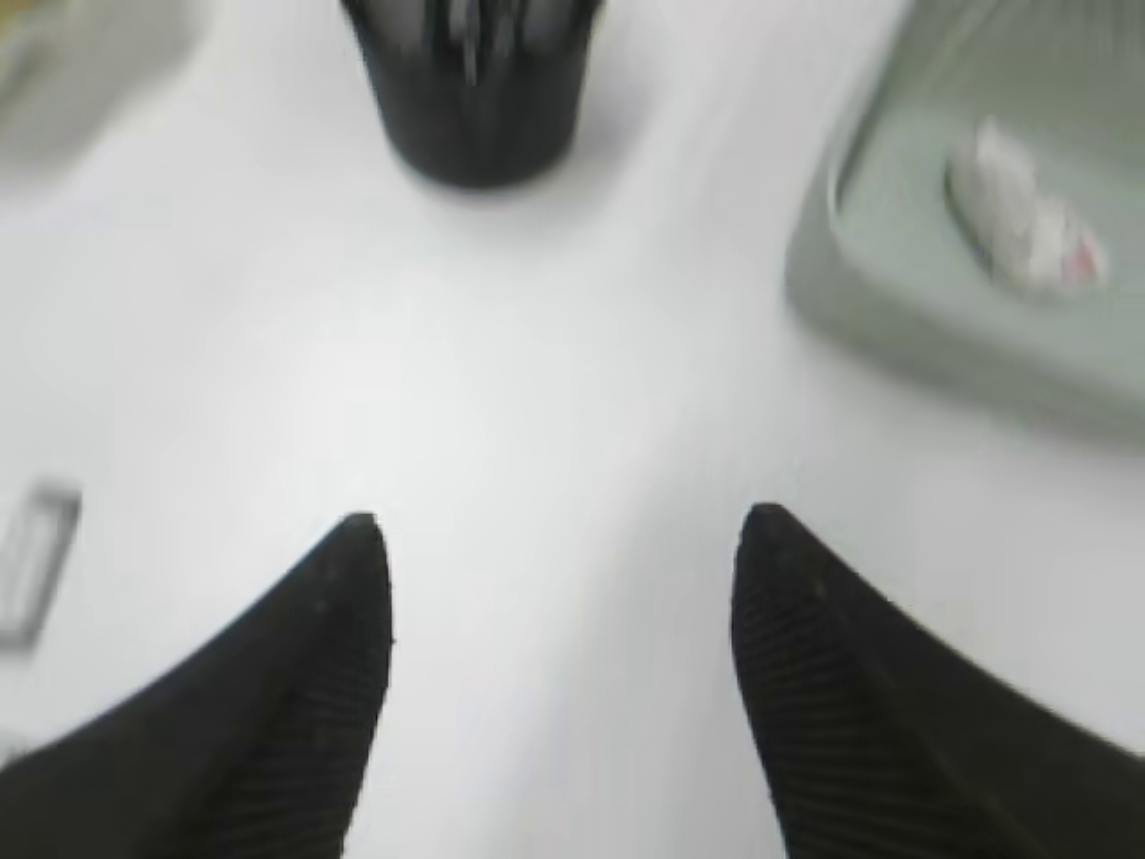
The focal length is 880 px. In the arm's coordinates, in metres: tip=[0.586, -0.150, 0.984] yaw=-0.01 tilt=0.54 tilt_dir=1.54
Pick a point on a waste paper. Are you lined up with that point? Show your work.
Waste paper: pixel (1020, 219)
Where the gripper would land: (551, 527)
Gap right in the picture ≈ 0.173 m
Gap up in the picture ≈ 0.111 m
Picture right, in the arm's axes = (cos(yaw), sin(yaw)) = (cos(-0.01), sin(-0.01)) = (1.000, -0.010)
Picture up, in the arm's axes = (-sin(yaw), cos(yaw)) = (0.010, 1.000)
Move = gap right · picture right + gap up · picture up = 0.173 · (1.000, -0.010) + 0.111 · (0.010, 1.000) = (0.174, 0.109) m
New position = tip + move = (0.586, -0.150) + (0.174, 0.109) = (0.760, -0.041) m
Distance to move = √(0.174² + 0.109²) = 0.205 m
Lined up (within 0.02 m)? 0.205 ≥ 0.02, so no
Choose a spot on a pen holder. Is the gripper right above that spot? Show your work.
Pen holder: pixel (474, 81)
Where the gripper would land: (551, 527)
Gap right in the picture ≈ -0.022 m
Gap up in the picture ≈ 0.136 m
Picture right, in the arm's axes = (cos(yaw), sin(yaw)) = (cos(-0.01), sin(-0.01)) = (1.000, -0.010)
Picture up, in the arm's axes = (-sin(yaw), cos(yaw)) = (0.010, 1.000)
Move = gap right · picture right + gap up · picture up = -0.022 · (1.000, -0.010) + 0.136 · (0.010, 1.000) = (-0.021, 0.136) m
New position = tip + move = (0.586, -0.150) + (-0.021, 0.136) = (0.565, -0.014) m
Distance to move = √((-0.021)² + 0.136²) = 0.138 m
Lined up (within 0.02 m)? 0.138 ≥ 0.02, so no
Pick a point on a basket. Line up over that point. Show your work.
Basket: pixel (895, 303)
Where the gripper would land: (551, 527)
Gap right in the picture ≈ 0.101 m
Gap up in the picture ≈ 0.067 m
Picture right, in the arm's axes = (cos(yaw), sin(yaw)) = (cos(-0.01), sin(-0.01)) = (1.000, -0.010)
Picture up, in the arm's axes = (-sin(yaw), cos(yaw)) = (0.010, 1.000)
Move = gap right · picture right + gap up · picture up = 0.101 · (1.000, -0.010) + 0.067 · (0.010, 1.000) = (0.102, 0.066) m
New position = tip + move = (0.586, -0.150) + (0.102, 0.066) = (0.688, -0.084) m
Distance to move = √(0.102² + 0.066²) = 0.121 m
Already lined up (within 0.02 m)? 0.121 ≥ 0.02, so no
